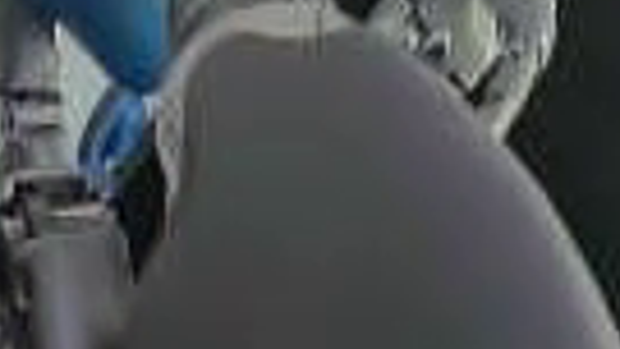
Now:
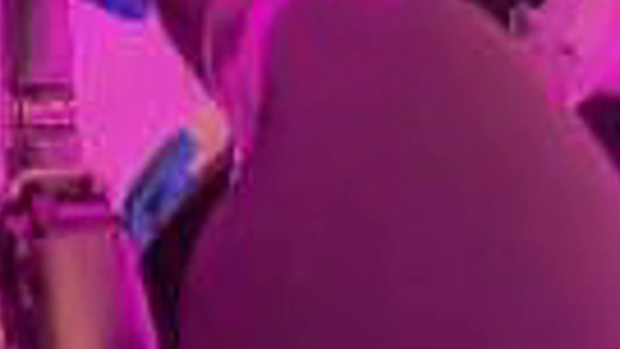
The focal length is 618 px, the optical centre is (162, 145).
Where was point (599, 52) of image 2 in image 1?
out of view
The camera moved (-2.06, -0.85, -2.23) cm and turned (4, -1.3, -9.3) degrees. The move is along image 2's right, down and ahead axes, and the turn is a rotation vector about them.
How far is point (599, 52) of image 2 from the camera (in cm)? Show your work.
Match in image 1: out of view, so can't triangulate
Depth ≈ 38.0 cm
